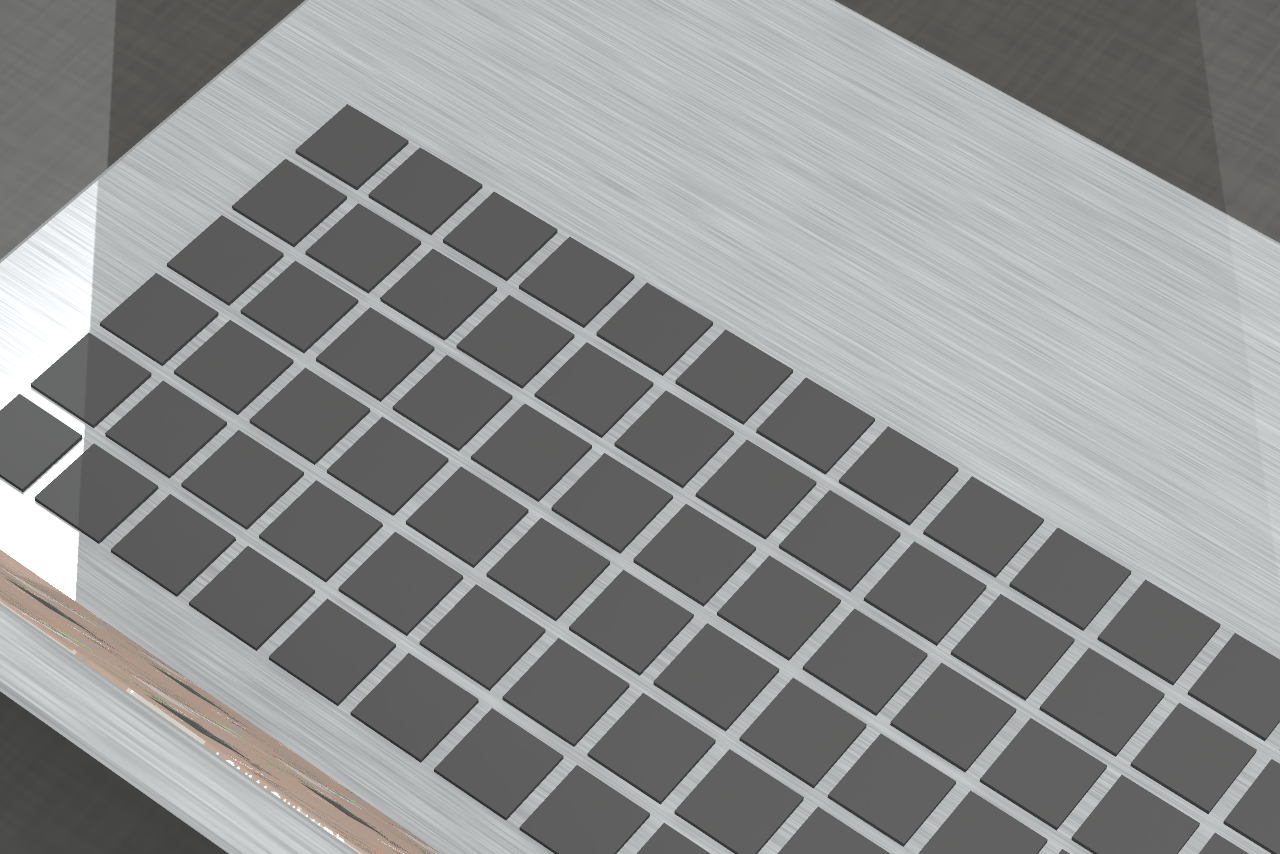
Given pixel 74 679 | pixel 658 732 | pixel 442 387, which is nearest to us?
pixel 74 679

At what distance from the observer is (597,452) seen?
0.637m

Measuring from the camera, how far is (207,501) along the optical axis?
62.7 cm

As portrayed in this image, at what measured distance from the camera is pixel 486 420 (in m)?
0.640

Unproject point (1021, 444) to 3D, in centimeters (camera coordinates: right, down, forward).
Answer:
(7.2, 0.3, 64.0)

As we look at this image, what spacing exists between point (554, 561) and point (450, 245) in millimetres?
79

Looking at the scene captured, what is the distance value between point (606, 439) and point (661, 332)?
27 millimetres

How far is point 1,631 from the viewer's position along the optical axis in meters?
0.398

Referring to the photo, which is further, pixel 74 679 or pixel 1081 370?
pixel 1081 370

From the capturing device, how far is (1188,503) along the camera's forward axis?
63.2 centimetres

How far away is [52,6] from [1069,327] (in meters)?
0.228

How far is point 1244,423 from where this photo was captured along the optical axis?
0.644 meters

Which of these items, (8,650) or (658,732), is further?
(658,732)

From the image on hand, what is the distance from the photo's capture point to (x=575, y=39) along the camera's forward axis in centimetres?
70.2

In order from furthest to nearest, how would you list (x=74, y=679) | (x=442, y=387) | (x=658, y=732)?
(x=442, y=387)
(x=658, y=732)
(x=74, y=679)

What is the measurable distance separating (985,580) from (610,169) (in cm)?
12.1

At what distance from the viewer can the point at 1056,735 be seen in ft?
1.966

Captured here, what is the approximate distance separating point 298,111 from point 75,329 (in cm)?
7.0

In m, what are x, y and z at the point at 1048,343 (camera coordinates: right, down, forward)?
(0.078, -0.016, 0.655)

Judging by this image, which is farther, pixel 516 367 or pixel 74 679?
pixel 516 367

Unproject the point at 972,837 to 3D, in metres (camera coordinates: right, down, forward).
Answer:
(0.057, 0.071, 0.586)

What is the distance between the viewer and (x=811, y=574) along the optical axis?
2.036 feet

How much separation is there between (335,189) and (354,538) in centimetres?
8.5
